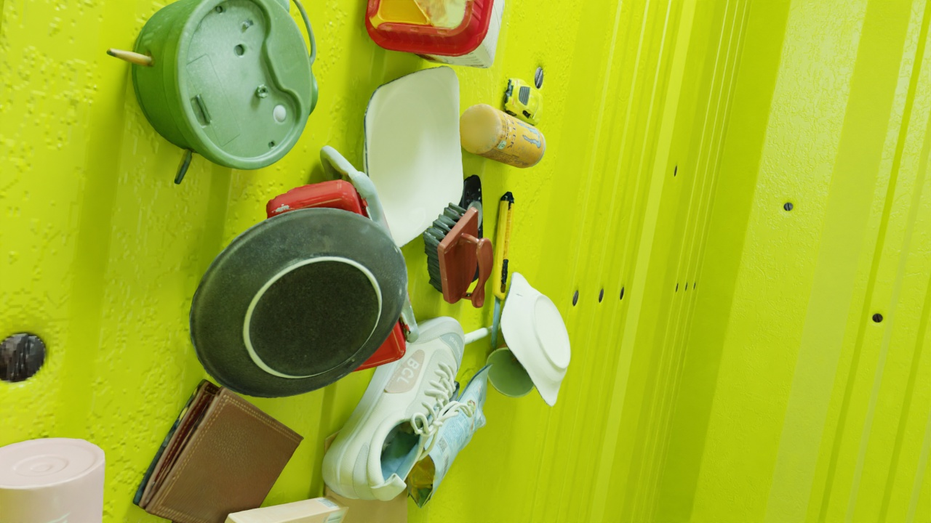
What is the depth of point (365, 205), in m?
0.559
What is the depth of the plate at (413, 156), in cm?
67.4
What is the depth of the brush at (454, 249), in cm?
74.3
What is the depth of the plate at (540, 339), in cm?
94.9
